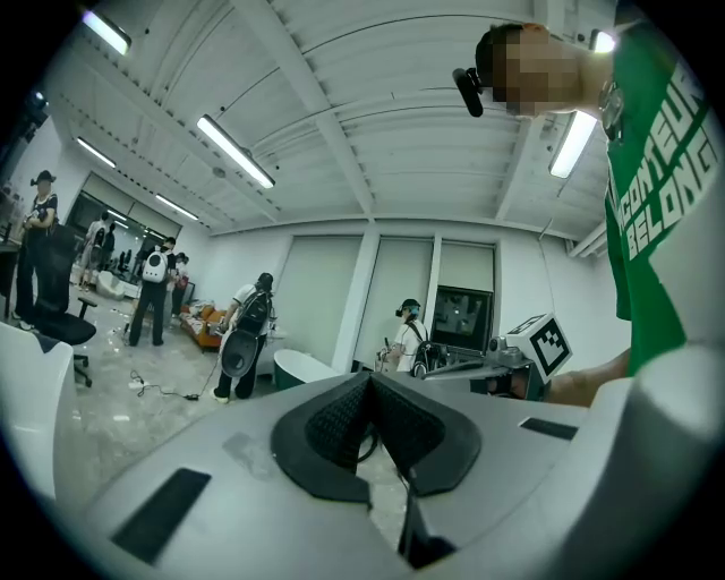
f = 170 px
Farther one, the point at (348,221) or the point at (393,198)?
The farther one is the point at (348,221).
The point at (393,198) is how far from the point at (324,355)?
Just about 239 cm.
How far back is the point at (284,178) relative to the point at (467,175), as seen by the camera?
By about 61 cm.
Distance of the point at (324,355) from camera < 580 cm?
Yep
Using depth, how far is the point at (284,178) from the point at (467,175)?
About 237 cm apart.
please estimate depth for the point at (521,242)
I'd say 170 cm.
